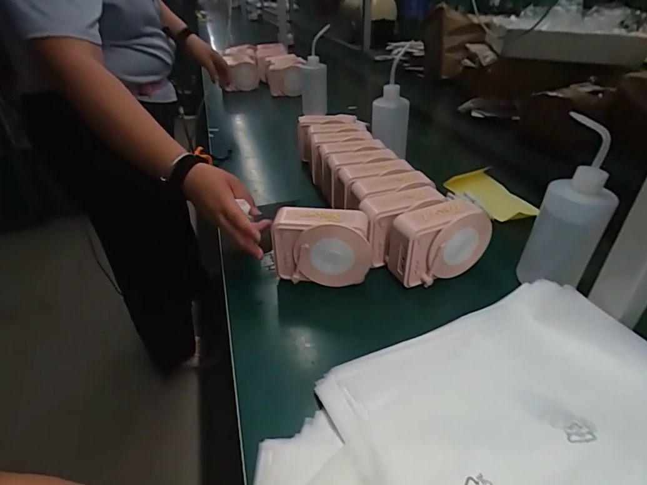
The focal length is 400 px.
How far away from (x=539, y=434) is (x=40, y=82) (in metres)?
0.86

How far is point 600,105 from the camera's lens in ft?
3.04

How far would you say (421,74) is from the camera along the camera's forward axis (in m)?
1.68

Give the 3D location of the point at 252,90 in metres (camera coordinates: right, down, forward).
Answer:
(-0.260, -0.555, 1.442)

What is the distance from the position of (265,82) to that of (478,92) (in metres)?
0.74

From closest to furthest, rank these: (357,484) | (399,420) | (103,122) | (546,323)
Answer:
1. (357,484)
2. (399,420)
3. (546,323)
4. (103,122)

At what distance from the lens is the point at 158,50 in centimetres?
83.6

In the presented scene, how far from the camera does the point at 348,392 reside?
399 mm

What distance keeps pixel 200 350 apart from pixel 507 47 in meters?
1.30

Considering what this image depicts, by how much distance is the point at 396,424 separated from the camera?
0.36 meters

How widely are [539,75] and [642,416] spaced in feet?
3.31

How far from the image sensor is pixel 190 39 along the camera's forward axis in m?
1.04

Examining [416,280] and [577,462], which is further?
[416,280]

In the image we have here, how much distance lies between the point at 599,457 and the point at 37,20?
82.4 cm

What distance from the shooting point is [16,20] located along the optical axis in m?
0.59

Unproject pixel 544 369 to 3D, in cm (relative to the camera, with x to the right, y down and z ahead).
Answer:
(23.0, 13.2, 41.1)

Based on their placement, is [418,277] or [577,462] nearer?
[577,462]

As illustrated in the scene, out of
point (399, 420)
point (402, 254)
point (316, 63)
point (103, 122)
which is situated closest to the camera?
point (399, 420)

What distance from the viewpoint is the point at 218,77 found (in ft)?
3.60

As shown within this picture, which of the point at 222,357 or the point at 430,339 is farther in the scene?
the point at 222,357

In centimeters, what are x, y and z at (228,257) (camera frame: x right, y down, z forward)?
(-14.7, 2.3, 61.0)

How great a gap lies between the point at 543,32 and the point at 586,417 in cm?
109.0

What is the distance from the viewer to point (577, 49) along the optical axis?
3.659 ft
